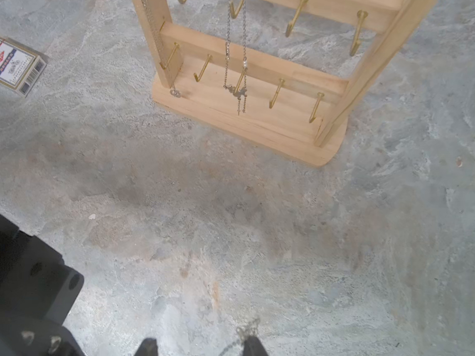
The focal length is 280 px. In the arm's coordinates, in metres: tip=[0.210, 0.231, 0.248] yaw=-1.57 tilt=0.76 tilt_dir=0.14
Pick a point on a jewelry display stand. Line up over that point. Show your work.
Jewelry display stand: at (301, 104)
Spot straight below the gripper: (227, 299)
Error right in the picture ≈ 0.100 m
Error up in the picture ≈ 0.221 m
Picture right, in the arm's axes = (cos(yaw), sin(yaw)) = (cos(-1.57), sin(-1.57)) = (0.001, -1.000)
Picture up, in the arm's axes = (-sin(yaw), cos(yaw)) = (1.000, 0.001)
Move = error right × picture right + error up × picture up = 0.100 × (0.001, -1.000) + 0.221 × (1.000, 0.001) = (0.221, -0.100) m
Target = tip + move = (0.210, 0.231) + (0.221, -0.100) = (0.431, 0.131) m
Distance to move = √(0.221² + (-0.100)²) = 0.243 m
Lined up to begin with (within 0.02 m)? 0.243 ≥ 0.02, so no
